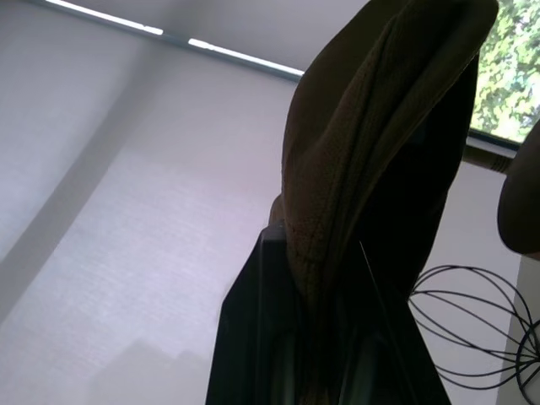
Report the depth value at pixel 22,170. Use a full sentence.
In this image, the depth of pixel 22,170 is roughly 73.4 cm.
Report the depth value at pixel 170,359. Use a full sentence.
The depth of pixel 170,359 is 58.5 cm.
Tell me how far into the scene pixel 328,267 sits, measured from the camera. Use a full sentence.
The distance between the lens and pixel 328,267 is 6.4 cm.
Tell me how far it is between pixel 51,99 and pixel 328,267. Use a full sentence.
From pixel 51,99 to pixel 328,267 it is 96.9 cm.
